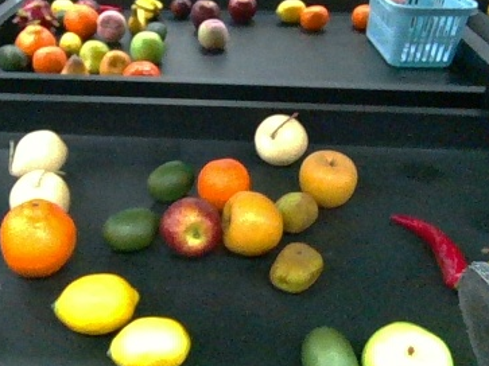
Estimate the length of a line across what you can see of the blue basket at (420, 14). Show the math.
Real size ~ 30.5 cm
Edge pixels: (369, 10), (477, 10)
Apparent size = 477 - 369 = 108 px
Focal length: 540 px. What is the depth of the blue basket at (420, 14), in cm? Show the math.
Distance = focal length * real size / apparent size = 540 * 30.5 / 108 = 152.5 cm
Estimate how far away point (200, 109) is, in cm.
103.6
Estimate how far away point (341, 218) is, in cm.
82.3
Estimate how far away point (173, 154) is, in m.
0.997
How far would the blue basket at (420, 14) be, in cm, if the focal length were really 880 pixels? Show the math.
Distance = focal length * real size / apparent size = 880 * 30.5 / 108 = 248.5 cm
